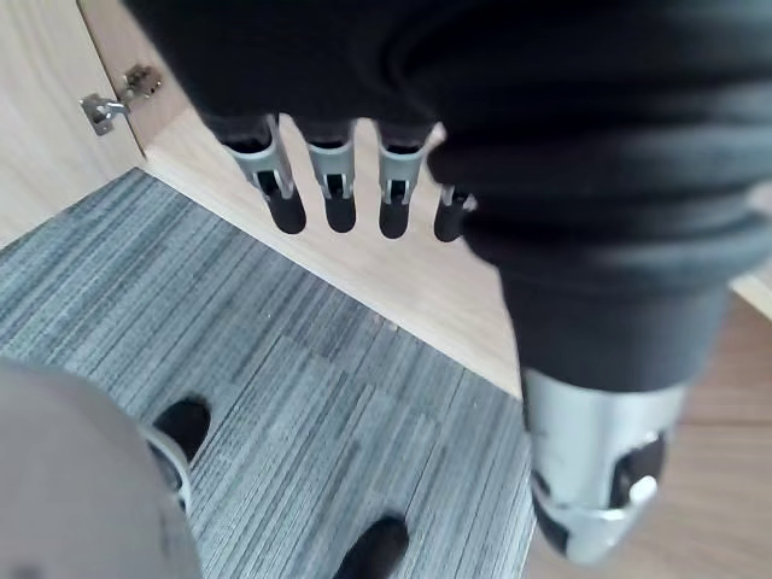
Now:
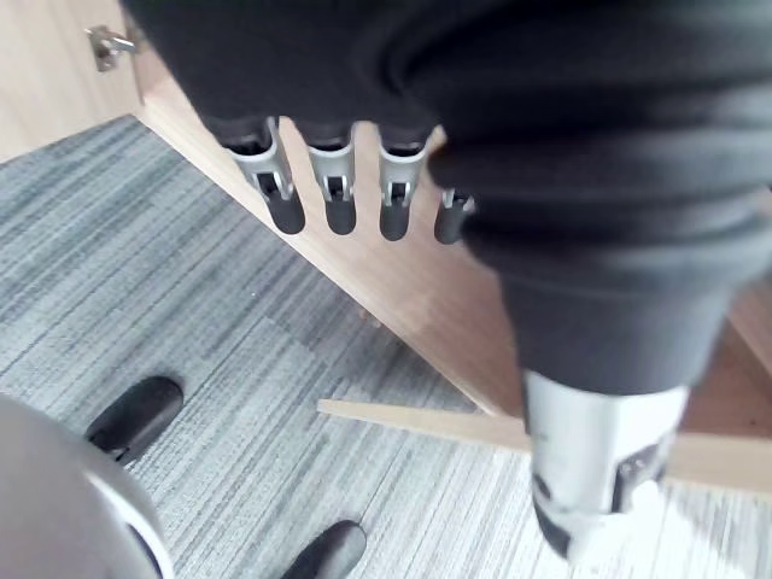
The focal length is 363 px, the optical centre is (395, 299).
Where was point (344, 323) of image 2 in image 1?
[360, 331]
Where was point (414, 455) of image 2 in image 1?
[449, 451]
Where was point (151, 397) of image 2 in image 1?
[187, 424]
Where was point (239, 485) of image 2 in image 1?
[279, 498]
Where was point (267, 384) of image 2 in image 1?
[293, 399]
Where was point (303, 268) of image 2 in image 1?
[313, 284]
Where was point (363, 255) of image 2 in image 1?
[370, 261]
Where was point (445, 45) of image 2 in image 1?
on the gripper
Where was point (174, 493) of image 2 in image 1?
[219, 512]
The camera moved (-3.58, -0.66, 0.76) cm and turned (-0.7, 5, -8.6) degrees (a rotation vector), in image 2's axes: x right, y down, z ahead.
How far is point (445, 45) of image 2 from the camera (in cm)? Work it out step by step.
Same point in image 1: it moves with the camera, so can't triangulate
Depth by eye ≈ 4.0 cm
